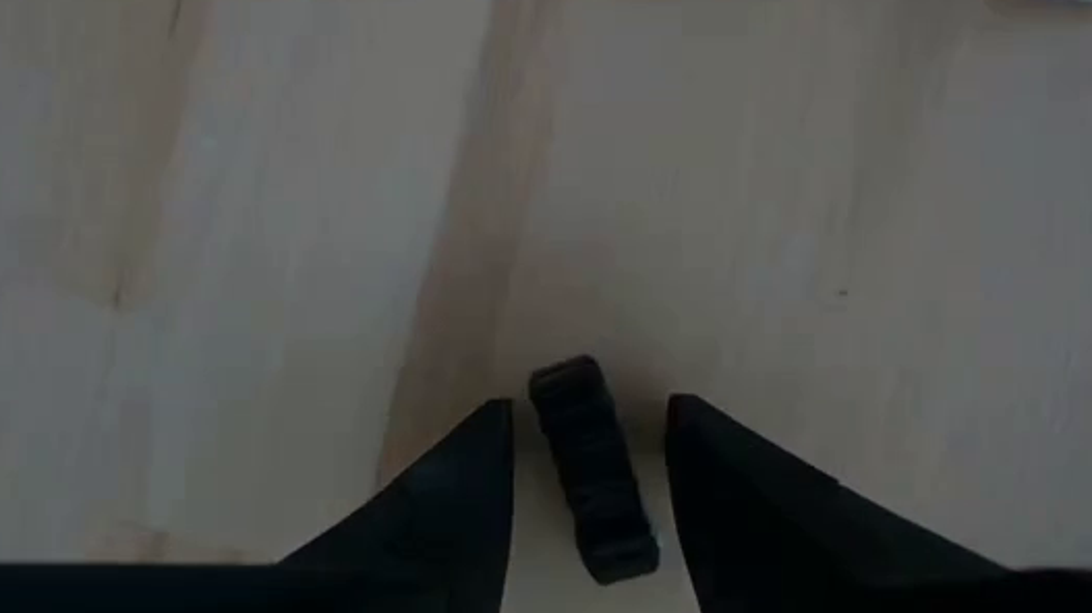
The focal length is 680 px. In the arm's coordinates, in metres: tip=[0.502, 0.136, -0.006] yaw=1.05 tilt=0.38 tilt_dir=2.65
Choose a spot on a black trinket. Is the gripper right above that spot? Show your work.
Black trinket: at (593, 473)
Going straight down, the gripper lands at: (585, 426)
Error right in the picture ~ 0.000 m
Error up in the picture ~ -0.006 m
Picture right, in the arm's axes = (cos(yaw), sin(yaw)) = (cos(1.05), sin(1.05)) = (0.498, 0.867)
Picture up, in the arm's axes = (-sin(yaw), cos(yaw)) = (-0.867, 0.498)
Move = error right * picture right + error up * picture up = 0.000 * (0.498, 0.867) + (-0.006) * (-0.867, 0.498) = (0.005, -0.003) m
Goal = tip + move = (0.502, 0.136) + (0.005, -0.003) = (0.507, 0.133) m
Distance to move = sqrt(0.005**2 + (-0.003)**2) = 0.006 m
Lined up (within 0.02 m)? 0.006 < 0.02, so yes
